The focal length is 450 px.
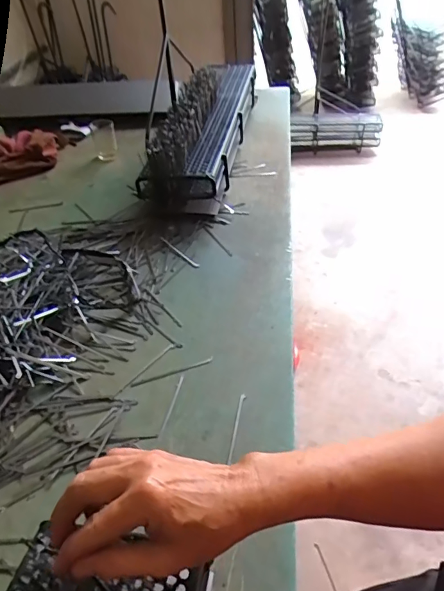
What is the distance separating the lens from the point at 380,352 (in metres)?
1.394

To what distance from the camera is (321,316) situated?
4.923ft

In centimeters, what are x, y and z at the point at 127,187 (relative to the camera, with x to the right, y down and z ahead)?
(-20.6, -23.5, 98.0)

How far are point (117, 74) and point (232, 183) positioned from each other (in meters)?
1.452

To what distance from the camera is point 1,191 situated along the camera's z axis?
100.7cm

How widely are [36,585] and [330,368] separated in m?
1.128

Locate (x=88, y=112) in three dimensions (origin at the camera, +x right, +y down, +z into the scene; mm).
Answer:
(-380, -523, 1288)

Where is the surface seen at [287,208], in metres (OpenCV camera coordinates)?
(0.125, -0.166, 0.862)

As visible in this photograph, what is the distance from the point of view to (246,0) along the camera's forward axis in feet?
6.860

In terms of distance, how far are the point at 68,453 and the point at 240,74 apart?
3.511ft

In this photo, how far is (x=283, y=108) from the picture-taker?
1266mm

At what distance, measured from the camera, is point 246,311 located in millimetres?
661

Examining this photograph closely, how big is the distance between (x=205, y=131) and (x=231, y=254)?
367 millimetres

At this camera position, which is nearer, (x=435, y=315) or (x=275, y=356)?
(x=275, y=356)

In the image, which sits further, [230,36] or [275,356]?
[230,36]

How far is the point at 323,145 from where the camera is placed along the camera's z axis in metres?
2.374

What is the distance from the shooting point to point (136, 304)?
27.21 inches

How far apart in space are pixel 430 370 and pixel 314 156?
137.6 centimetres

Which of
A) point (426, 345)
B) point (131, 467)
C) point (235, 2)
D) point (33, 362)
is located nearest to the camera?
point (131, 467)

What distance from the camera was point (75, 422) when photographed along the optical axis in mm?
541

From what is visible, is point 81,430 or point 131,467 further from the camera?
point 81,430

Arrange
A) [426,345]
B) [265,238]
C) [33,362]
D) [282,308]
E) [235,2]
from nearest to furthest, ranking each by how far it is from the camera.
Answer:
1. [33,362]
2. [282,308]
3. [265,238]
4. [426,345]
5. [235,2]

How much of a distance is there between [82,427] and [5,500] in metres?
0.106
